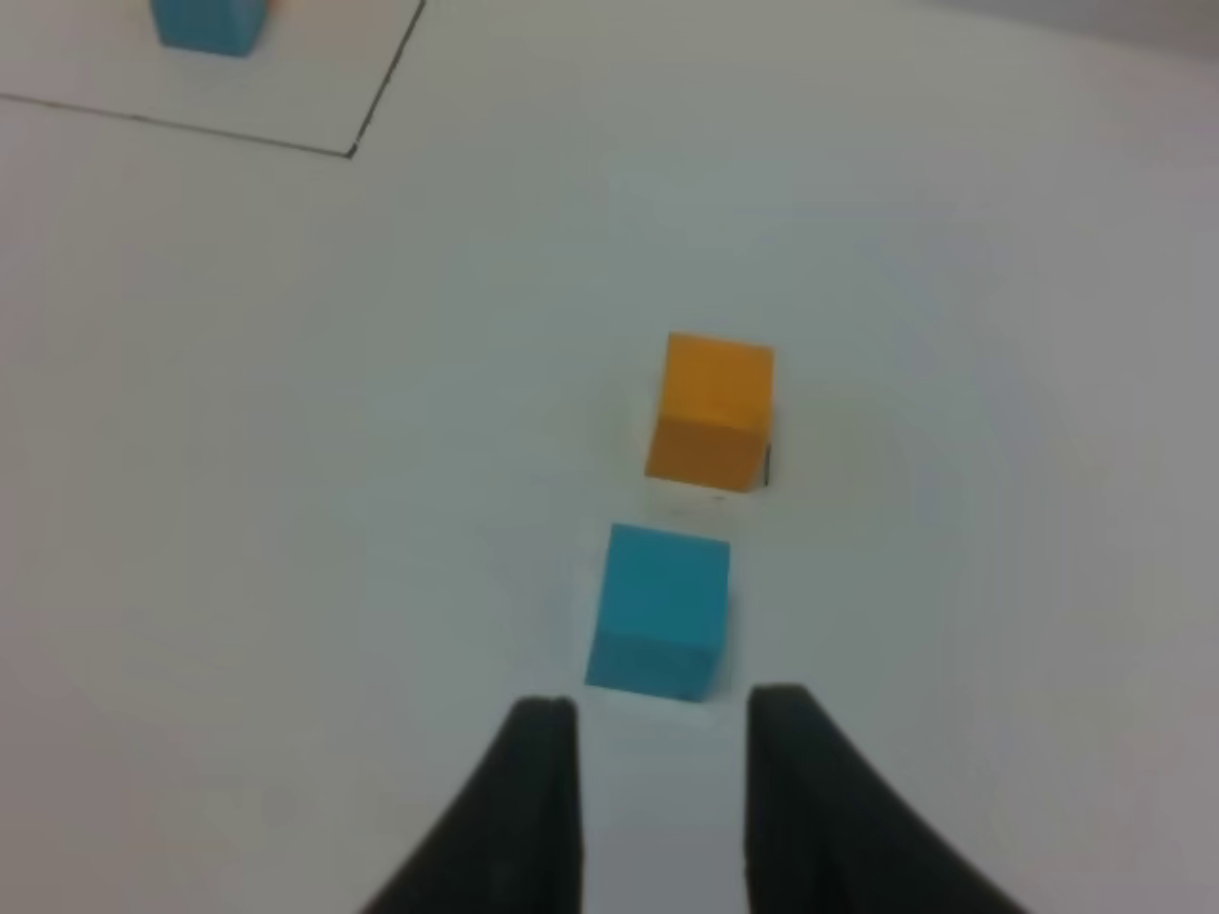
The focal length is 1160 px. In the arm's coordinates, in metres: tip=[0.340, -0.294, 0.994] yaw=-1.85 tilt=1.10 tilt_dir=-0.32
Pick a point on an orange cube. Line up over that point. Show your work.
Orange cube: at (715, 408)
Where the gripper would land: below the picture
Gap right in the picture ≈ 0.057 m
Gap up in the picture ≈ 0.223 m
Picture right, in the arm's axes = (cos(yaw), sin(yaw)) = (cos(-1.85), sin(-1.85)) = (-0.276, -0.961)
Picture up, in the arm's axes = (-sin(yaw), cos(yaw)) = (0.961, -0.276)
Move = gap right × picture right + gap up × picture up = 0.057 × (-0.276, -0.961) + 0.223 × (0.961, -0.276) = (0.199, -0.116) m
New position = tip + move = (0.340, -0.294) + (0.199, -0.116) = (0.539, -0.410) m
Length of the move = √(0.199² + (-0.116)²) = 0.230 m
Lined up to begin with (within 0.02 m)? 0.230 ≥ 0.02, so no
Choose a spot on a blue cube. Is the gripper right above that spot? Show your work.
Blue cube: at (661, 610)
Where the gripper would land: below the picture
Gap right in the picture ≈ 0.035 m
Gap up in the picture ≈ 0.141 m
Picture right, in the arm's axes = (cos(yaw), sin(yaw)) = (cos(-1.85), sin(-1.85)) = (-0.276, -0.961)
Picture up, in the arm's axes = (-sin(yaw), cos(yaw)) = (0.961, -0.276)
Move = gap right × picture right + gap up × picture up = 0.035 × (-0.276, -0.961) + 0.141 × (0.961, -0.276) = (0.126, -0.073) m
New position = tip + move = (0.340, -0.294) + (0.126, -0.073) = (0.466, -0.367) m
Length of the move = √(0.126² + (-0.073)²) = 0.146 m
Lined up (within 0.02 m)? 0.146 ≥ 0.02, so no
